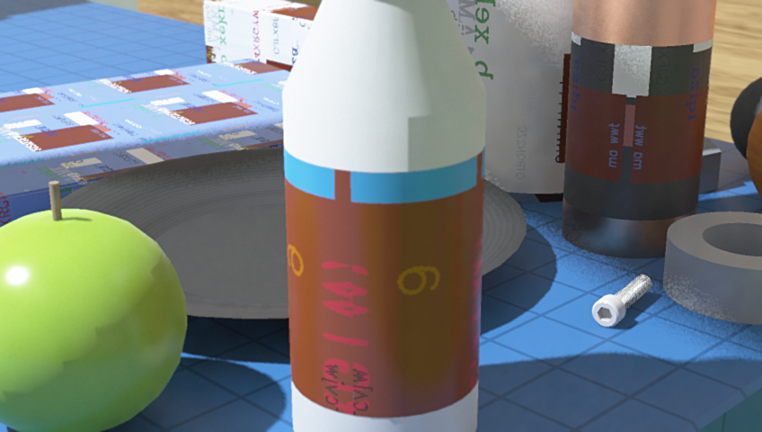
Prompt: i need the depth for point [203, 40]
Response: Somewhere near 81.3 cm.

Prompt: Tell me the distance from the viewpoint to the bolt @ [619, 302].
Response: Its depth is about 38.1 cm.

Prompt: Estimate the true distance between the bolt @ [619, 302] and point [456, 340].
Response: Somewhere around 10.0 cm.

